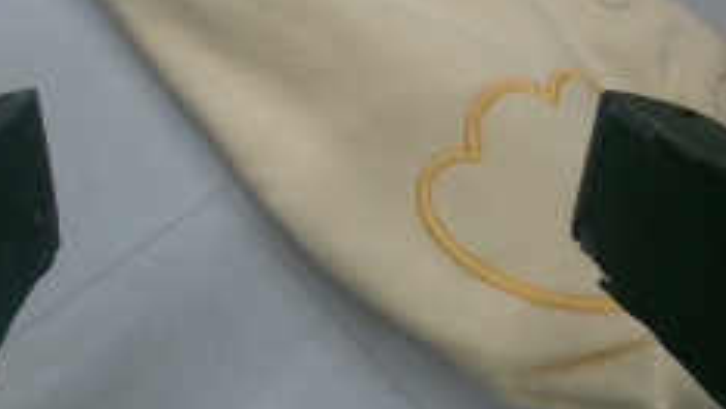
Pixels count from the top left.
When the point at <550, 147> and the point at <221, 367> are compared by distance to the camera, the closer is the point at <221, 367>.
The distance of the point at <550, 147> from the point at <336, 150> is about 5 centimeters.
Taking depth into account, the point at <221, 367> and the point at <463, 295> are 5 centimeters apart.
The range from the camera to the point at <336, 150> is 16 centimeters.
In this image, the depth of the point at <23, 69> is roughly 16 centimeters.
The depth at the point at <522, 367> is 14 centimeters.
From where the picture was taken, the point at <463, 295> is about 15 centimeters away.
